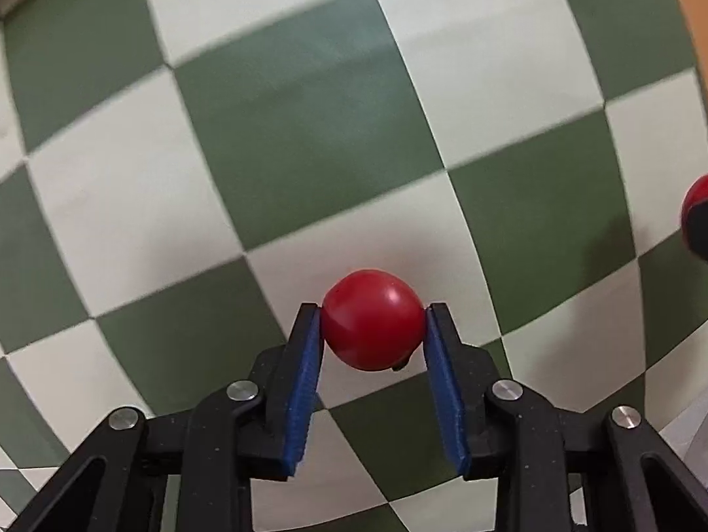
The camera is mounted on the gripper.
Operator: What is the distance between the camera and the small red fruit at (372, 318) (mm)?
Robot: 113 millimeters
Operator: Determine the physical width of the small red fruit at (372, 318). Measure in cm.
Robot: 3.1 centimeters
